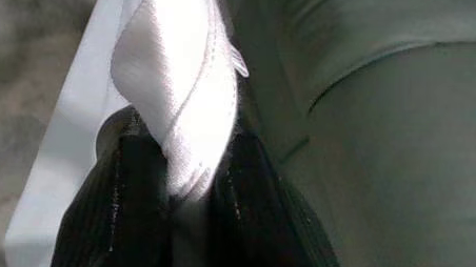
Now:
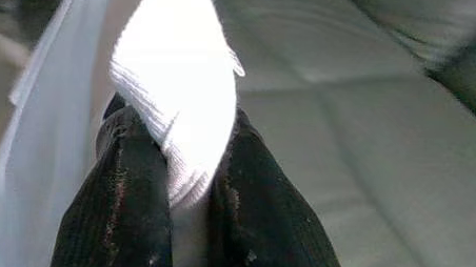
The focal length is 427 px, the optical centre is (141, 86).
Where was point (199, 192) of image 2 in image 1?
moved
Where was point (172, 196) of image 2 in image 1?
moved
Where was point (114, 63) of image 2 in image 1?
moved
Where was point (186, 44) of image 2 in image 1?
moved
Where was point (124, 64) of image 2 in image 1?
moved
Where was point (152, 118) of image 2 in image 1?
moved
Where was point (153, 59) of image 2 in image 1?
moved
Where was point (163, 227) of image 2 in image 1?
on the gripper
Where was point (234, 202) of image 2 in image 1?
on the gripper
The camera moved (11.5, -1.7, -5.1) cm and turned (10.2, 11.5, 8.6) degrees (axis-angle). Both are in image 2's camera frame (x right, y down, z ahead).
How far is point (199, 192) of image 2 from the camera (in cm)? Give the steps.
Match in image 1: it moved, so can't triangulate
Depth ≈ 6.5 cm
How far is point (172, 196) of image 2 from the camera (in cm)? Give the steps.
Match in image 1: it moved, so can't triangulate
Depth ≈ 6.6 cm
